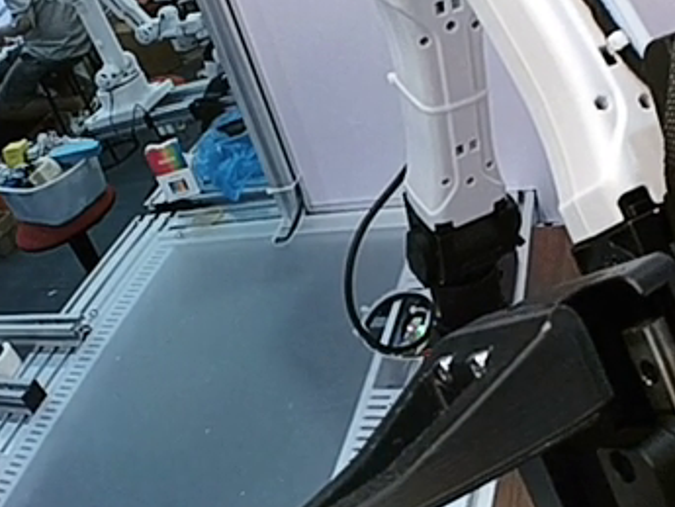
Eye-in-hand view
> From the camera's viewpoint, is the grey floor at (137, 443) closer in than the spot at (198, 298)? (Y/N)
Y
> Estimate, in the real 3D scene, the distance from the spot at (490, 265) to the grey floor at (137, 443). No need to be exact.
36 centimetres
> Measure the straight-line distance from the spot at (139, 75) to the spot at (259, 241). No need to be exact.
70 centimetres
